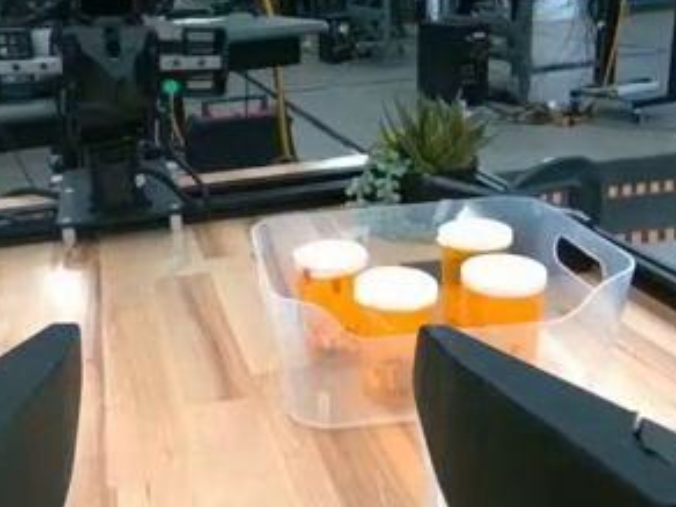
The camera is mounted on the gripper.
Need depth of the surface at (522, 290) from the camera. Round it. 43 centimetres
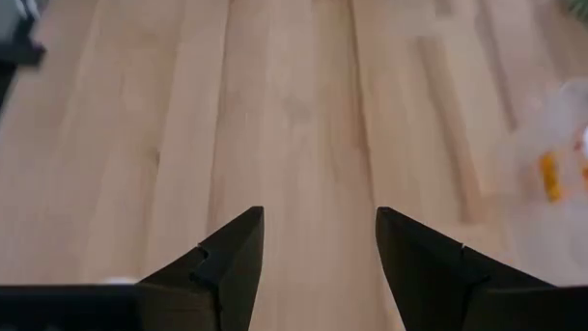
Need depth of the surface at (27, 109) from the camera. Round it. 29 centimetres
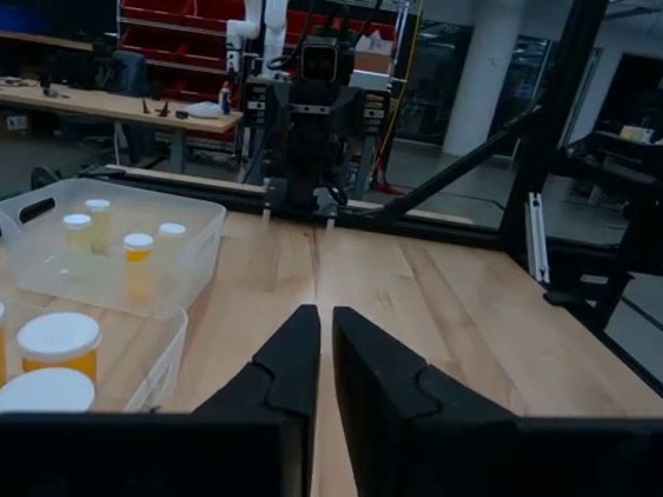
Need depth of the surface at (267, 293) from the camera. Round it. 51 centimetres
